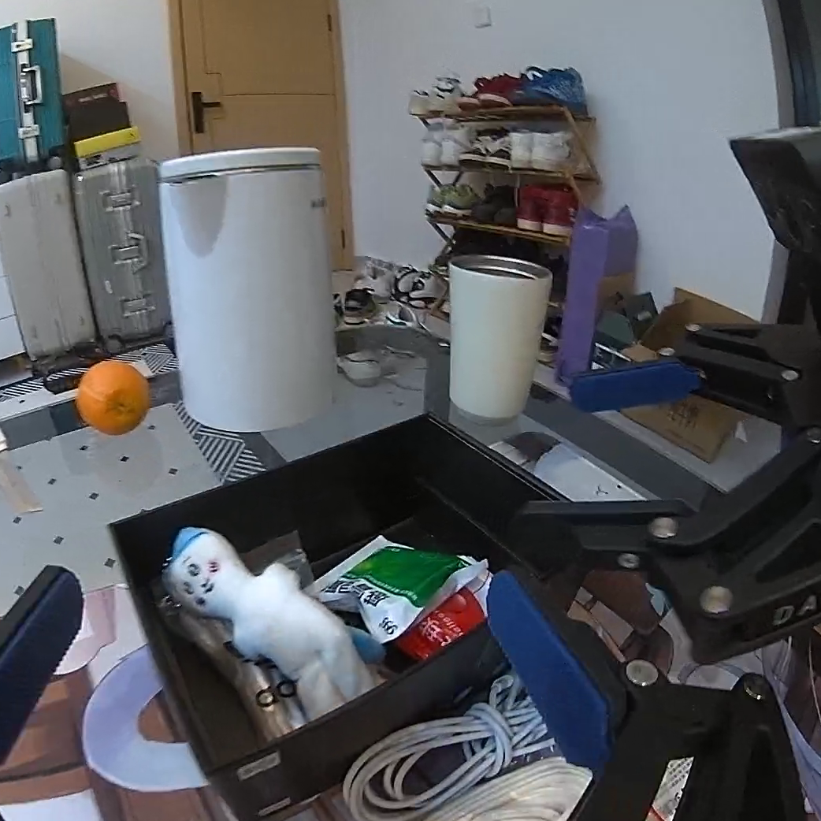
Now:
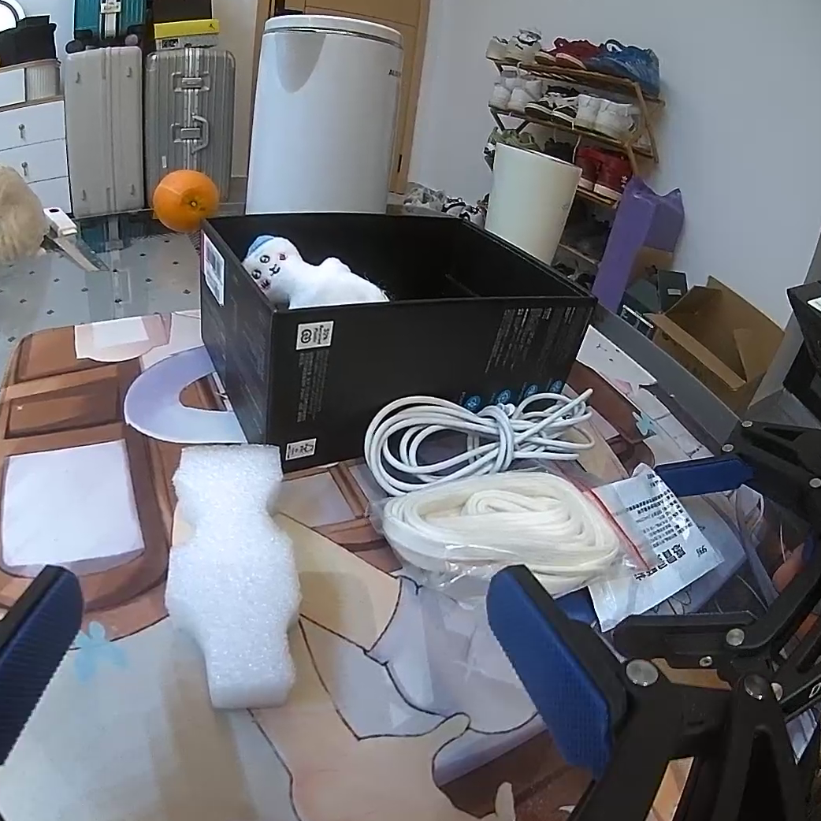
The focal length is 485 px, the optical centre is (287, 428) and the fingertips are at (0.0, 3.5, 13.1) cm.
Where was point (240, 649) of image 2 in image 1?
out of view
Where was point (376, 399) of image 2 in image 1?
[349, 748]
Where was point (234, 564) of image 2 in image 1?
out of view
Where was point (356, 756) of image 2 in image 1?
out of view
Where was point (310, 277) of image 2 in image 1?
[252, 601]
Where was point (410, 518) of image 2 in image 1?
out of view
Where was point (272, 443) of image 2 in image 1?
out of view
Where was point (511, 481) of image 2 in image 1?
[518, 792]
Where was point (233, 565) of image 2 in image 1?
out of view
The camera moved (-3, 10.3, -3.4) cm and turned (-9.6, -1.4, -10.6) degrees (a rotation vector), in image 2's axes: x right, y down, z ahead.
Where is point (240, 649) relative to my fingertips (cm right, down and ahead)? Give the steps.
In image 1: out of view, so can't triangulate
Estimated depth ≈ 11.8 cm
Right of the camera ≈ -1.2 cm
Down from the camera ≈ 5.8 cm
From the fingertips = (right, down, depth) - fingertips = (-1.2, 5.8, 11.8) - (0.0, 3.5, 13.1) = (-1.2, 2.3, -1.3) cm
If I closed now, would that point be between the fingertips? no
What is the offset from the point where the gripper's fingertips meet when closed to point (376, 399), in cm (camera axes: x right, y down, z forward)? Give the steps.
In image 1: (349, 748)
Lens distortion: too large to triangulate
Estimated depth ≈ 19.0 cm
Right of the camera = (x - centre x) * depth / focal length = (376 - 287) * 19.0 / 485 = 3.5 cm
Down from the camera = (y - centre y) * depth / focal length = (399 - 428) * 19.0 / 485 = -1.1 cm
From the fingertips = (right, down, depth) - fingertips = (3.5, -1.1, 19.0) - (0.0, 3.5, 13.1) = (3.5, -4.6, 5.9) cm
If I closed now, would that point be between the fingertips? no
